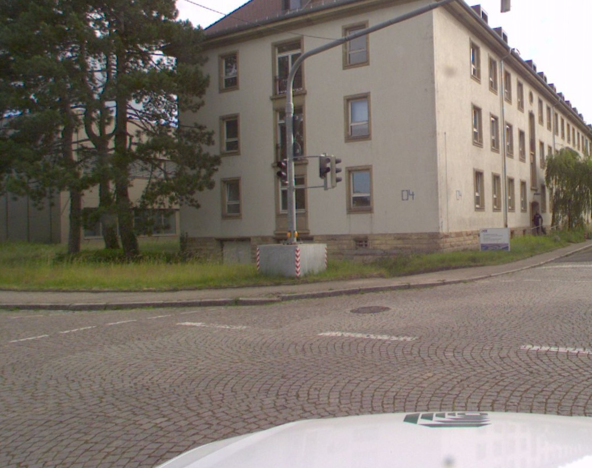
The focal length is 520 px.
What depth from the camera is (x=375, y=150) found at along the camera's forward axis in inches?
955

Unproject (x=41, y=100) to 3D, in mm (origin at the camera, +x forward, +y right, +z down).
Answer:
(24065, -9623, -5337)

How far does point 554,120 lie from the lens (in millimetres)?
40557

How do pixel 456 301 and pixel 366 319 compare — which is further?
pixel 456 301

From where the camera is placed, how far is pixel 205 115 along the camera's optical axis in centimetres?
3153

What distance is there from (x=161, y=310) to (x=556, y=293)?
852cm

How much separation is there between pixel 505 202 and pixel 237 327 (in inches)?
980

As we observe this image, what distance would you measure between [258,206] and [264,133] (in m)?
3.83

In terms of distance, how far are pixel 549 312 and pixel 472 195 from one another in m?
18.5

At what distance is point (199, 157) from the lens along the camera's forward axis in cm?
2726

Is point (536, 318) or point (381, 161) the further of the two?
point (381, 161)

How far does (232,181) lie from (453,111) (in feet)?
42.5

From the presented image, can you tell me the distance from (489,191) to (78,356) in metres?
24.1

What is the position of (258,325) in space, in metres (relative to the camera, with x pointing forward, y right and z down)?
(8.99, -0.51, 1.47)

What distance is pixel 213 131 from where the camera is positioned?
3120 centimetres

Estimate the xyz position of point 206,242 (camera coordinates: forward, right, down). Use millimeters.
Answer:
(31715, -4577, 443)

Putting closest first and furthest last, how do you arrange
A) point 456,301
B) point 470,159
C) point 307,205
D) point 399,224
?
1. point 456,301
2. point 399,224
3. point 470,159
4. point 307,205

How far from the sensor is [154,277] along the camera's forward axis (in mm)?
16019

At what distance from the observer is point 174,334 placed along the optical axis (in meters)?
8.64

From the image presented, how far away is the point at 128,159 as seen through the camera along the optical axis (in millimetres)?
25612

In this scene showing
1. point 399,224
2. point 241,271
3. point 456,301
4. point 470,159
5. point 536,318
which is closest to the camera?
point 536,318

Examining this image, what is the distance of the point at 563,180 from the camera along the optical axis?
3529 centimetres

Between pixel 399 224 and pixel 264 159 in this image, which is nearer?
pixel 399 224
